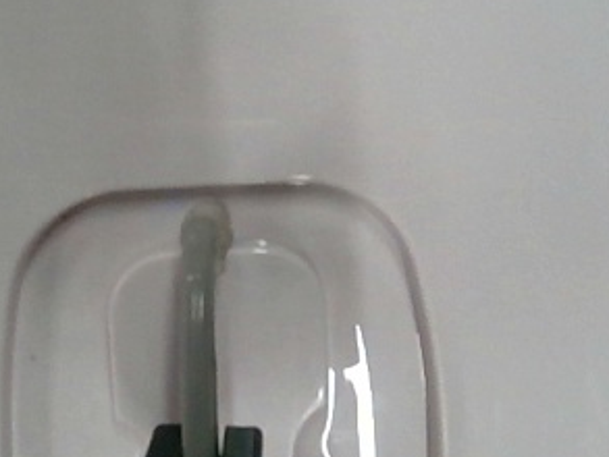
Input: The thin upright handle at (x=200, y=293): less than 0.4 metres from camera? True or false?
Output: true
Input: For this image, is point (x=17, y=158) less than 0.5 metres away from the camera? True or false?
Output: true
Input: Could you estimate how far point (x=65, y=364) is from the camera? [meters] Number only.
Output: 0.234
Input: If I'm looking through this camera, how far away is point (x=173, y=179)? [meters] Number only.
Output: 0.227
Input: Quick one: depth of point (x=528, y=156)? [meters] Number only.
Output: 0.236
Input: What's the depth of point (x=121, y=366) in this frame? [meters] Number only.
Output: 0.235
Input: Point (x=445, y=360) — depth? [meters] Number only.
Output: 0.240
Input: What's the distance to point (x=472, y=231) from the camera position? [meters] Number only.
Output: 0.238
